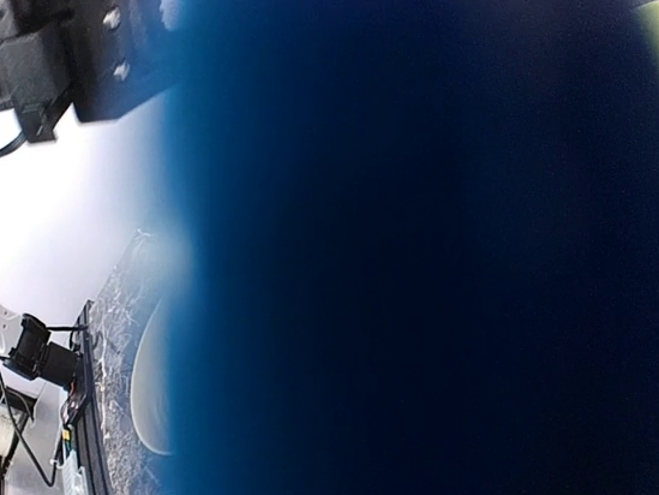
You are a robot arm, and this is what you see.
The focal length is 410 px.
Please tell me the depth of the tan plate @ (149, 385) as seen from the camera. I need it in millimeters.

The tan plate @ (149, 385) sits about 351mm away.

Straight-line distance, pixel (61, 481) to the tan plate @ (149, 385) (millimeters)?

I'd say 287mm.

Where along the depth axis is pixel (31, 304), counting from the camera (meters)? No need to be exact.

Roughly 0.67m from the viewpoint.

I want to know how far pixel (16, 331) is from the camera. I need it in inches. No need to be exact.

Somewhere near 18in.

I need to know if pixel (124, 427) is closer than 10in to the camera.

No.

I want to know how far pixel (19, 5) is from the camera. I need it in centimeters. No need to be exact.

Around 9cm.

